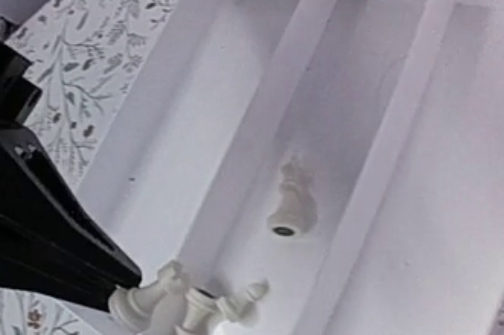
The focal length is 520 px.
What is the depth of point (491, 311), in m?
0.208
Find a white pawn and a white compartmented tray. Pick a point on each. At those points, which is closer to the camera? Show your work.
White pawn: at (131, 305), depth ≈ 18.0 cm
White compartmented tray: at (408, 76), depth ≈ 24.8 cm
Depths: 18.0 < 24.8
Closer: white pawn
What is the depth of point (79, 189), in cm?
33.9
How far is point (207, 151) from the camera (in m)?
0.332
